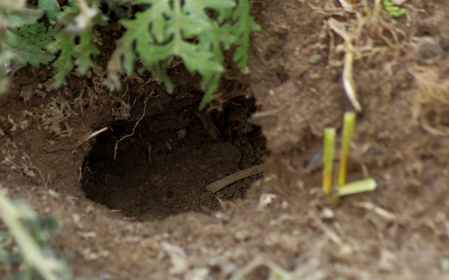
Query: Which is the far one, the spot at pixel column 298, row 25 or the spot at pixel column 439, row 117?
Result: the spot at pixel column 298, row 25
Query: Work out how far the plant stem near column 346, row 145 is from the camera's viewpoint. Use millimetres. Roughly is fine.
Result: 237 mm
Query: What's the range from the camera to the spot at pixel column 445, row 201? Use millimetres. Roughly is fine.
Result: 228 mm
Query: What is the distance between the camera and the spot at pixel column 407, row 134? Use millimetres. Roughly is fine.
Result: 238 mm
